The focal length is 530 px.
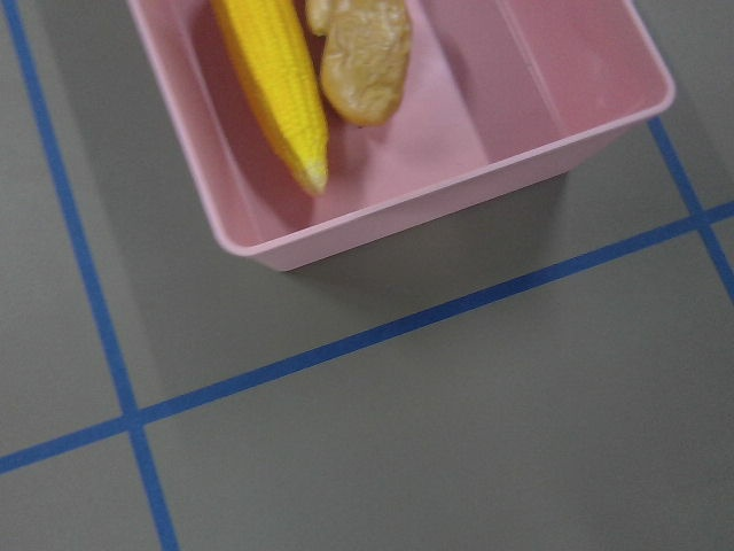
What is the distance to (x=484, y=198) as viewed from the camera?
0.344 meters

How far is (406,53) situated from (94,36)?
226 mm

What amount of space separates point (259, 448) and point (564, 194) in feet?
0.866

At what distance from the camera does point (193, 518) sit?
1.075 ft

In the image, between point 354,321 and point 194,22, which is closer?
point 354,321

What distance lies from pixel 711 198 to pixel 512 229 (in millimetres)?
144

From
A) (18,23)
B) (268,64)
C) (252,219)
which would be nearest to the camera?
(268,64)

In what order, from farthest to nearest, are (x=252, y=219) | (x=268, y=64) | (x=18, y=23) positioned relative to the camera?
(x=18, y=23), (x=252, y=219), (x=268, y=64)

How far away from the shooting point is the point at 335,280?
1.161 feet

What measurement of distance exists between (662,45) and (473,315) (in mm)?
246

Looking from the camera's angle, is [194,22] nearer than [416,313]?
No

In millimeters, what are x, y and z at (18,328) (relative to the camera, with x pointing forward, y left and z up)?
(343, 225, -32)

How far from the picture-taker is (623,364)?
0.350 metres

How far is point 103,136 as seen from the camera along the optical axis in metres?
0.365

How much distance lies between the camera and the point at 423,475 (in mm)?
336

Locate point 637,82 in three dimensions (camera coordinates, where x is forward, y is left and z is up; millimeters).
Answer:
(293, -149, 108)

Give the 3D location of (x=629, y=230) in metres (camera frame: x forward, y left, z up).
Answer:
(0.365, -0.179, 0.033)

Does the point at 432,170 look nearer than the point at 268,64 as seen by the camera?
No

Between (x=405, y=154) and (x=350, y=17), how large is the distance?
9.2cm

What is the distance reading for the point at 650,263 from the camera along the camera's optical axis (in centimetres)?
36.2

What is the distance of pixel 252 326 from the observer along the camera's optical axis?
347 millimetres

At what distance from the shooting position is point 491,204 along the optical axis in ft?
1.199

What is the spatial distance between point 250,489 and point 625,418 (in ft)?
0.798
